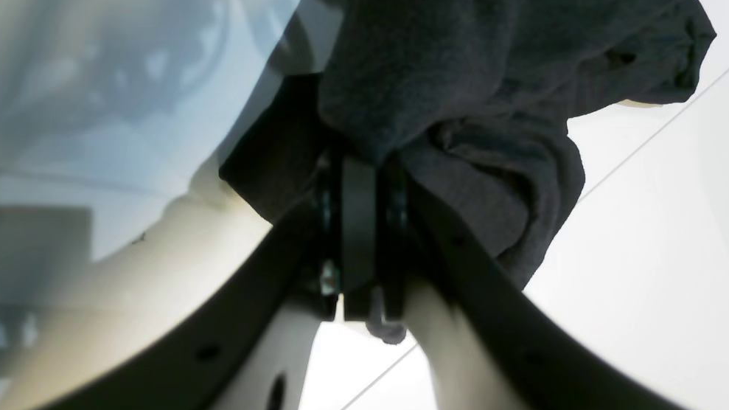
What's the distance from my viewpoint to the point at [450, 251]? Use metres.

0.080 metres

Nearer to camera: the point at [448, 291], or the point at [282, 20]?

The point at [448, 291]

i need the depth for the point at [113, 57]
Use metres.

0.181 metres

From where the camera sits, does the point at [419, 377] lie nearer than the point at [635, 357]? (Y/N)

Y

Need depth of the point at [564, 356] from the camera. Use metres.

0.056 metres

